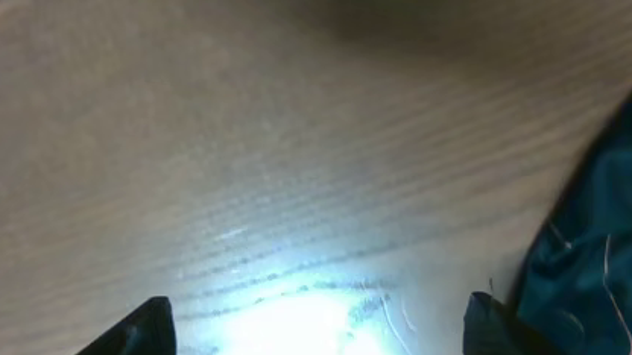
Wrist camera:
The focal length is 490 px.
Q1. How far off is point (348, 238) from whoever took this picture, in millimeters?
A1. 225

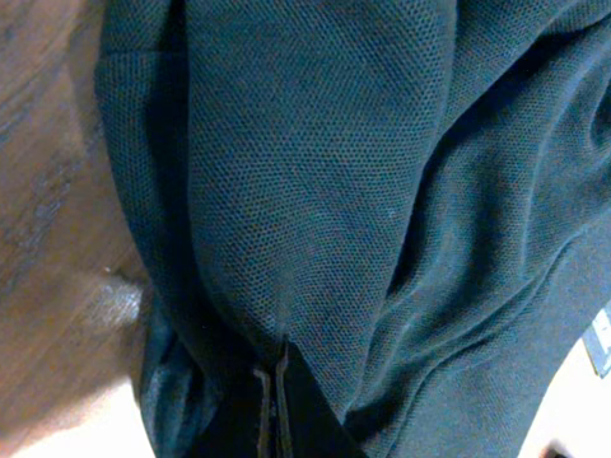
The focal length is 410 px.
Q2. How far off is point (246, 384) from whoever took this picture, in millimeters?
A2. 72

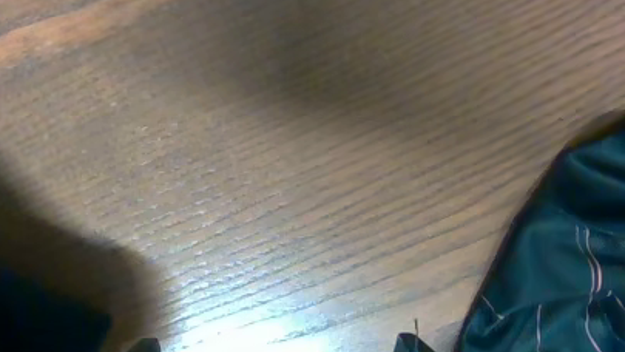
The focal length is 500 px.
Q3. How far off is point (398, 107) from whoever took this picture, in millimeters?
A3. 230

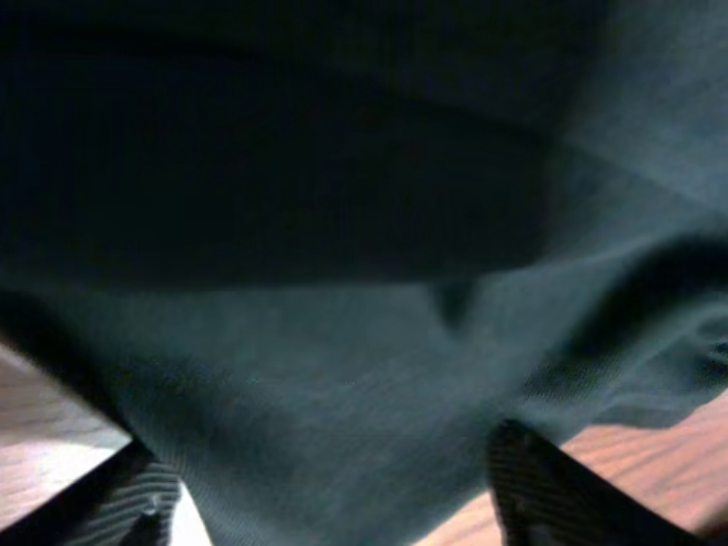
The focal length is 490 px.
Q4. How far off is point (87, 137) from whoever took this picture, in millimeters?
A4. 61

